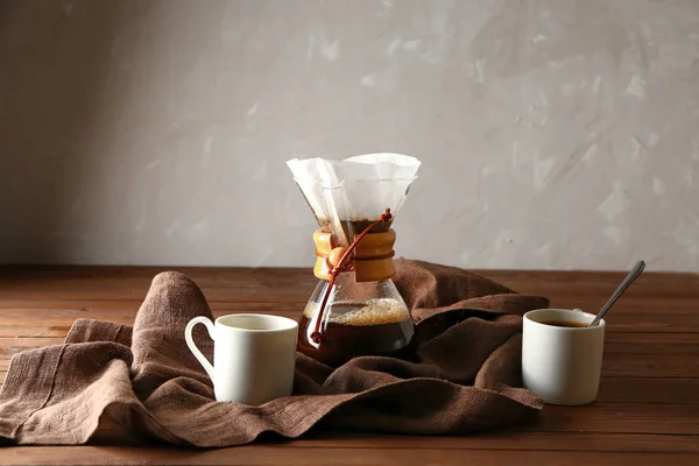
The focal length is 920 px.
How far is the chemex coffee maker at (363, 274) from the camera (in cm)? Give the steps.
Edge pixels: (354, 156), (366, 354)
True span parallel to the image plane ≈ 22.3 cm
Span in pixels = √((366 - 354)² + (354 - 156)²) = 198 px
Distance = focal length × true span / span in pixels = 920 × 22.3 / 198 = 103.6 cm
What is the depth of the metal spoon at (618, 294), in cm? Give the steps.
Edge pixels: (644, 260), (592, 326)
True span parallel to the image plane ≈ 9.5 cm
Span in pixels = √((644 - 592)² + (326 - 260)²) = 84 px
Distance = focal length × true span / span in pixels = 920 × 9.5 / 84 = 104.0 cm
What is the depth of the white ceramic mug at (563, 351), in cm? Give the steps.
Edge pixels: (564, 309), (564, 405)
True span parallel to the image plane ≈ 10.4 cm
Span in pixels = 405 - 309 = 96 px
Distance = focal length × true span / span in pixels = 920 × 10.4 / 96 = 99.7 cm
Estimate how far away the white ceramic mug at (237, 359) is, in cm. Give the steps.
Edge pixels: (183, 336), (298, 336)
True span parallel to the image plane ≈ 11.5 cm
Span in pixels = 298 - 183 = 115 px
Distance = focal length × true span / span in pixels = 920 × 11.5 / 115 = 92.0 cm
